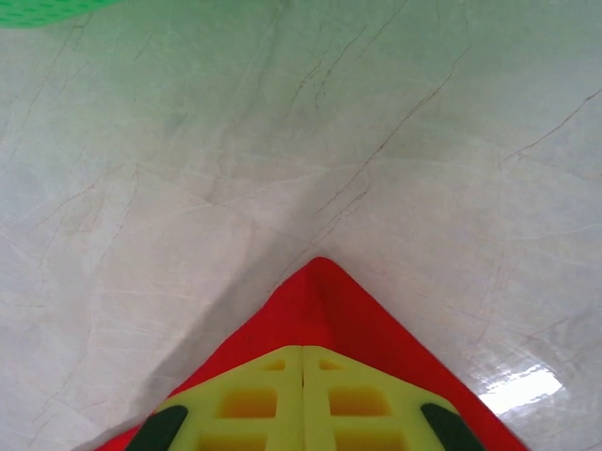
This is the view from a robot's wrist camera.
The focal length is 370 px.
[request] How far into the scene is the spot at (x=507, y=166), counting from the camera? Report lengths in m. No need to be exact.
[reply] About 0.12 m.
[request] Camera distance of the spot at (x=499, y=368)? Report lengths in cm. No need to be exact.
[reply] Roughly 13 cm from the viewpoint.
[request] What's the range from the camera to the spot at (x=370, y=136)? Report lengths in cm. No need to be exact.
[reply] Approximately 13 cm.
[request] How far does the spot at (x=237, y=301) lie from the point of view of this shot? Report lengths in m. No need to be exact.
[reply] Looks like 0.16 m.
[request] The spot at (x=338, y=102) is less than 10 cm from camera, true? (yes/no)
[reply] No
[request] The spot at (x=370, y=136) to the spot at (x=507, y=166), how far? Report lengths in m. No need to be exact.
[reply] Just about 0.05 m.
